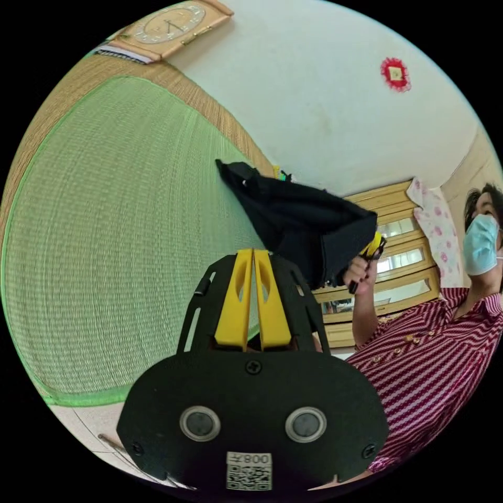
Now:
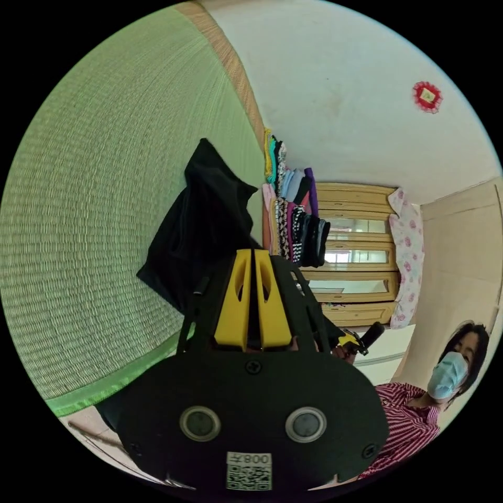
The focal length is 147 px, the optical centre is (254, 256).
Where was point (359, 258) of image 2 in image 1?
[399, 262]
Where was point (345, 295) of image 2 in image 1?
[392, 305]
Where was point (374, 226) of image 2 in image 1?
[404, 226]
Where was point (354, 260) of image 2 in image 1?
[394, 265]
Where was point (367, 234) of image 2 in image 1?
[400, 236]
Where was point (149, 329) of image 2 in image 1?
hidden
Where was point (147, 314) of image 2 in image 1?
hidden
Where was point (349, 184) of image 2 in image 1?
[367, 192]
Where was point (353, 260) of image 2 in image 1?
[394, 266]
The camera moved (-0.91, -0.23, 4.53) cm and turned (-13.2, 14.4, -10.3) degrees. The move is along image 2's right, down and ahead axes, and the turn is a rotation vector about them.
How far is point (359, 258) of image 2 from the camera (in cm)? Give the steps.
Match in image 1: (399, 262)
Lens distortion: too large to triangulate
Estimated depth ≈ 153.5 cm
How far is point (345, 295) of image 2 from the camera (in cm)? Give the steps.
Match in image 1: (392, 305)
Lens distortion: too large to triangulate
Estimated depth ≈ 148.2 cm
